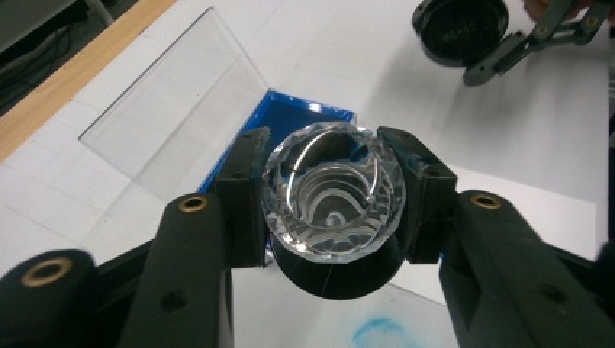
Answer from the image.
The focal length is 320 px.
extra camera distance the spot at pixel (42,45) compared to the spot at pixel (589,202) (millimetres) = 1310
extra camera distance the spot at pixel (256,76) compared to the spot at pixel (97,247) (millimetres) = 81
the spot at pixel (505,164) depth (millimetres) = 241
